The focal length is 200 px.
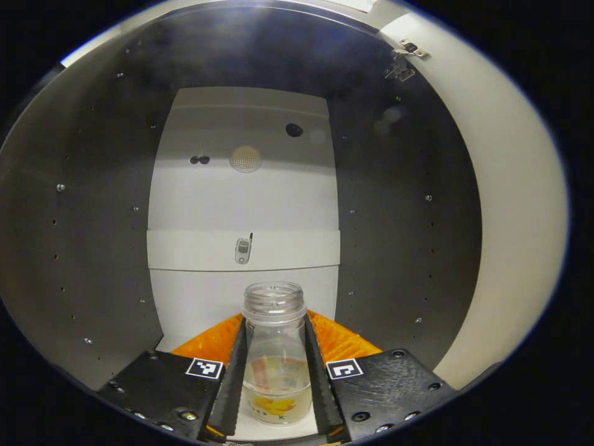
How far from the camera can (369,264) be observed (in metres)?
0.261

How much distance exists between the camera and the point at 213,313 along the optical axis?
0.271 meters

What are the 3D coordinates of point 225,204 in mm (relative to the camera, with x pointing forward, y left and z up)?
(292, 111, 34)

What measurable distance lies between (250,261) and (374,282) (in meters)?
0.187

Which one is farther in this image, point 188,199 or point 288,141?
point 288,141

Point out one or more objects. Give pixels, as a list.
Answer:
- cabinet (73, 217)

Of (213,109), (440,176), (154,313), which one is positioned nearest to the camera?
(440,176)

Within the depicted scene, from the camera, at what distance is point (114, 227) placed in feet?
0.519

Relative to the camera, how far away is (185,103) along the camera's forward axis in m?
0.282

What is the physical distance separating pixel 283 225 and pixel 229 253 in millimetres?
99

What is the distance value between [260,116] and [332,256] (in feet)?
1.073

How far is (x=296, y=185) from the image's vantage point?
13.06 inches

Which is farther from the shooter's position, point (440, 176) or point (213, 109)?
point (213, 109)

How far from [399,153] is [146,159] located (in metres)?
0.357

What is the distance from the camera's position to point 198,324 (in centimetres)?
26.1

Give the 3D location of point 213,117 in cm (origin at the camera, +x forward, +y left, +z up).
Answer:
(29.9, 15.3, 22.7)

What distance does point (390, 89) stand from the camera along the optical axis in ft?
0.592

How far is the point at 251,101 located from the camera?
0.326m
